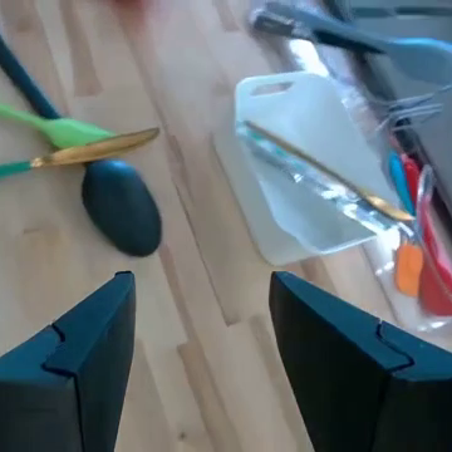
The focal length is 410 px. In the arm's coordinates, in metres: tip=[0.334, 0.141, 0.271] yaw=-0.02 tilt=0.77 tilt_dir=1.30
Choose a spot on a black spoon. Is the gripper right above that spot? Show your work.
Black spoon: pixel (123, 209)
Spot straight below the gripper: (111, 356)
Offset right in the picture ≈ 0.002 m
Offset up in the picture ≈ 0.136 m
Picture right, in the arm's axes = (cos(yaw), sin(yaw)) = (cos(-0.02), sin(-0.02)) = (1.000, -0.020)
Picture up, in the arm's axes = (-sin(yaw), cos(yaw)) = (0.020, 1.000)
Move = offset right × picture right + offset up × picture up = 0.002 × (1.000, -0.020) + 0.136 × (0.020, 1.000) = (0.005, 0.136) m
Goal = tip + move = (0.334, 0.141) + (0.005, 0.136) = (0.339, 0.277) m
Length of the move = √(0.005² + 0.136²) = 0.136 m
Lined up (within 0.02 m)? 0.136 ≥ 0.02, so no
